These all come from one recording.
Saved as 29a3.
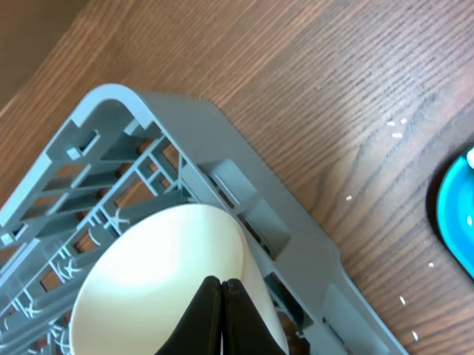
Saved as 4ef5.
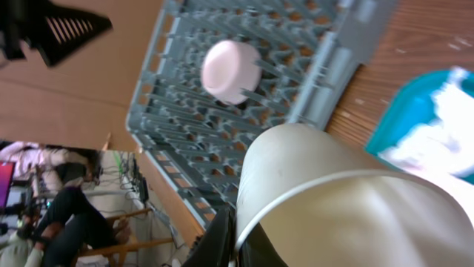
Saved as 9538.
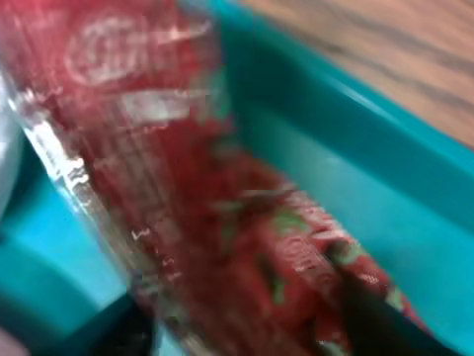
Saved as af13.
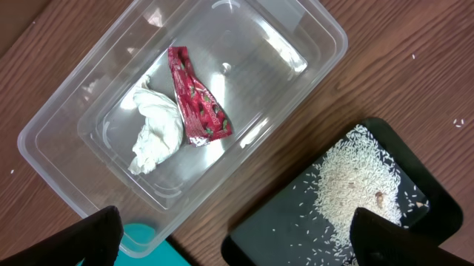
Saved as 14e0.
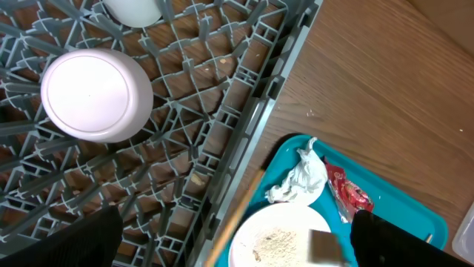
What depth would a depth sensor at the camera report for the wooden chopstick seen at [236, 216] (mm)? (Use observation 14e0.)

It's about 403 millimetres away.

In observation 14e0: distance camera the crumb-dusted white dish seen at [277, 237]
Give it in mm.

I'd estimate 415 millimetres.

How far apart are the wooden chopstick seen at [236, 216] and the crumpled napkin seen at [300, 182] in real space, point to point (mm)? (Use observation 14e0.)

The distance is about 121 millimetres.

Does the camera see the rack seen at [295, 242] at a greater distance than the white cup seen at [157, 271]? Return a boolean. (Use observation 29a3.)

true

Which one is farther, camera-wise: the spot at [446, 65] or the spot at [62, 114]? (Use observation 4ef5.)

The spot at [62, 114].

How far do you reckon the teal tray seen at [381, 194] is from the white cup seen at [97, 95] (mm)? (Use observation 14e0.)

About 492 millimetres apart.

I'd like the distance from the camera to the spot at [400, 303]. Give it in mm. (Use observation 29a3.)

It's 228 millimetres away.

